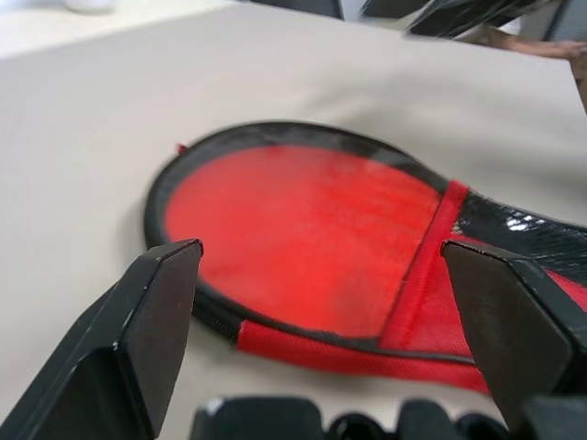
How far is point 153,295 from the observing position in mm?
69

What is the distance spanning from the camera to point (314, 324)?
0.492ft

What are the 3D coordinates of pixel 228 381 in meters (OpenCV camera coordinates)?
(-0.025, 0.062, 0.139)

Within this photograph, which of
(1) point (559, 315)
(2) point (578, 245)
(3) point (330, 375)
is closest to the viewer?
(1) point (559, 315)

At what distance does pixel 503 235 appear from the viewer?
0.20 meters

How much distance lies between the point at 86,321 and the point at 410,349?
0.381 feet

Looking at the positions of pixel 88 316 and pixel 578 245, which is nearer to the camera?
pixel 88 316

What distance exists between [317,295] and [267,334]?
3.4 centimetres

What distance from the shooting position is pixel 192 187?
0.711 feet

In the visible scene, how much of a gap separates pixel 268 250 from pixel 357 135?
0.12m

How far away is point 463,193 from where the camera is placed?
0.22m

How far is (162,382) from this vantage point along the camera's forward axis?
7.0 centimetres

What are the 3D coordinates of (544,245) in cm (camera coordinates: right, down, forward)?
(13.9, 1.4, 20.0)

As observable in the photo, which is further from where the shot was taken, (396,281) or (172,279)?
(396,281)

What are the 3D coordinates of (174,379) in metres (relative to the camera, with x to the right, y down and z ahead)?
(-0.025, 0.034, 0.077)

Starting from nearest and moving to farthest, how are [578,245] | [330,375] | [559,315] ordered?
[559,315]
[330,375]
[578,245]

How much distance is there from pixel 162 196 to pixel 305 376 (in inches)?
4.88

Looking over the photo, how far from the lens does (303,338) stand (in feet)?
0.46

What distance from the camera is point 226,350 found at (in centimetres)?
14.8

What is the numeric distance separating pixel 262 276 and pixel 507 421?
11.4 centimetres

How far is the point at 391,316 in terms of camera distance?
0.15m

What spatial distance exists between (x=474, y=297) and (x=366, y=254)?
102 millimetres

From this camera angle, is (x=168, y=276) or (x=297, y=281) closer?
(x=168, y=276)
